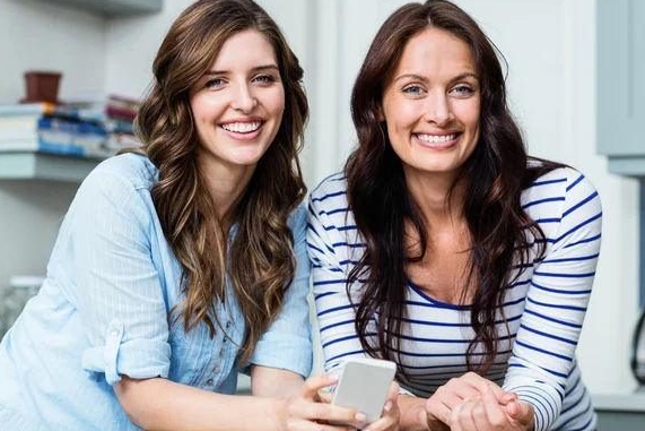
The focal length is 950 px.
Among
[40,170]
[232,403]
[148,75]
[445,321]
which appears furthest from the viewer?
[148,75]

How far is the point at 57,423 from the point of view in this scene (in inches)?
54.2

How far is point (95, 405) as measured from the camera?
4.54ft

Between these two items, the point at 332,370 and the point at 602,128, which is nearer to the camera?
the point at 332,370

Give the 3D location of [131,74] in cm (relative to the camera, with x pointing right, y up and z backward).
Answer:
(-60, 44, -298)

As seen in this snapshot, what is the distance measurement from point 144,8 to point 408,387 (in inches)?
67.2

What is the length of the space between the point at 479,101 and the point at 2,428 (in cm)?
86

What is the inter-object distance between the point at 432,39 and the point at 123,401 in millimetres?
716

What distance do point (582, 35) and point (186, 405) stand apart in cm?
190

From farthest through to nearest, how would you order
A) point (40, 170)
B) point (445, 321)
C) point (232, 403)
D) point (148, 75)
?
point (148, 75) → point (40, 170) → point (445, 321) → point (232, 403)

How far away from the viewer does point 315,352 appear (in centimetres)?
302

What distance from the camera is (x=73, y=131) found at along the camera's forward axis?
7.96 ft

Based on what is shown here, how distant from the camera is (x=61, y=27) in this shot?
2.75 metres

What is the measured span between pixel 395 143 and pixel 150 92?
1.29 ft

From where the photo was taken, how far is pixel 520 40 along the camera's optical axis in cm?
282

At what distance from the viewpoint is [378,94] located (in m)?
1.56

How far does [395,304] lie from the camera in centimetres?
150

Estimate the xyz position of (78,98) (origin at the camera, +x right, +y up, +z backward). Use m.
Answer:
(-0.65, 0.31, -2.55)

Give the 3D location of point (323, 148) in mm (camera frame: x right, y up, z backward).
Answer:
(4, 214, -3052)

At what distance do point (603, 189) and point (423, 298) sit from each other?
4.42 feet

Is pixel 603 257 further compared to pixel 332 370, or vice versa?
pixel 603 257

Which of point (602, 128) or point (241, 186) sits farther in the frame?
point (602, 128)

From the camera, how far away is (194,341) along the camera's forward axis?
4.65ft
